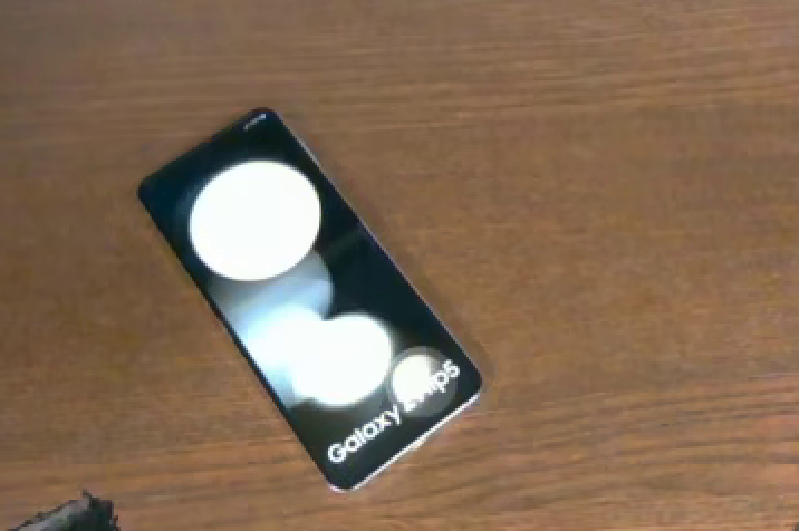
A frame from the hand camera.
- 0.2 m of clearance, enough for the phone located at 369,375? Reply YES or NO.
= YES
